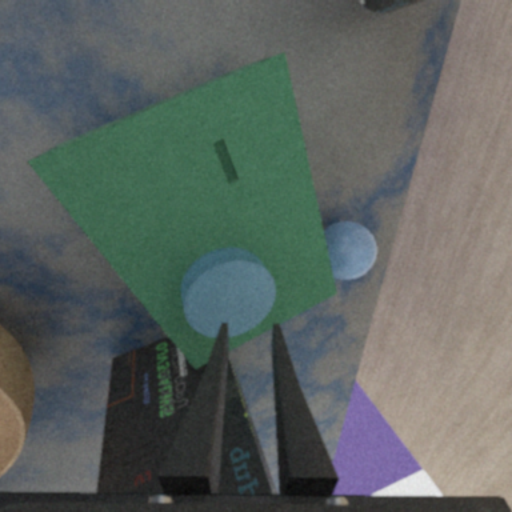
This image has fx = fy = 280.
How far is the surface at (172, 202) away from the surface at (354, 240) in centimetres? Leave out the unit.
12.2
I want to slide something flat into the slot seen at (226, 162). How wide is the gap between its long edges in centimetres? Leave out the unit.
0.5
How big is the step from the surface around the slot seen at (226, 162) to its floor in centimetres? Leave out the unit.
0.5
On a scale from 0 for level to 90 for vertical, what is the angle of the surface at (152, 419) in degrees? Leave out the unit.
90
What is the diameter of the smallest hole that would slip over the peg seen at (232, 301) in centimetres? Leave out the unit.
4.8
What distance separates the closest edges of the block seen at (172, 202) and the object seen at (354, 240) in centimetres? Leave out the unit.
0.4
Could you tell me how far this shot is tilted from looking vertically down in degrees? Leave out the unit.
35
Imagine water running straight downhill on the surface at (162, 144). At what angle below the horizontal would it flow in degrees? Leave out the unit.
0
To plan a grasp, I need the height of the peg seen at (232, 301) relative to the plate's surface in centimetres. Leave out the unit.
1.4
